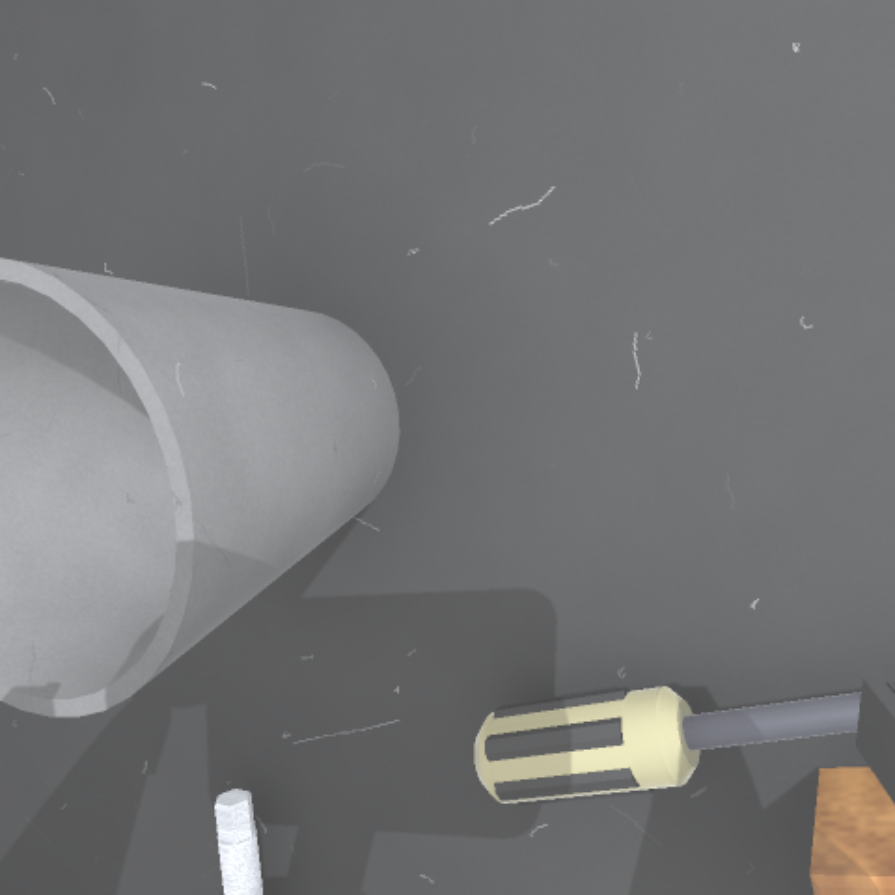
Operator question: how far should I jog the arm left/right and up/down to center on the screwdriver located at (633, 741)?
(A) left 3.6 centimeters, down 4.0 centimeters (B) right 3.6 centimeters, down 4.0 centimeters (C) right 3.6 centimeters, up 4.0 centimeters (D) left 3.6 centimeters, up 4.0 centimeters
B
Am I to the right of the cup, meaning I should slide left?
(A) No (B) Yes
B
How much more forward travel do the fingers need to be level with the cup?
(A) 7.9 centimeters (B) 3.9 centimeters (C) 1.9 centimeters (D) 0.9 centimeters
A
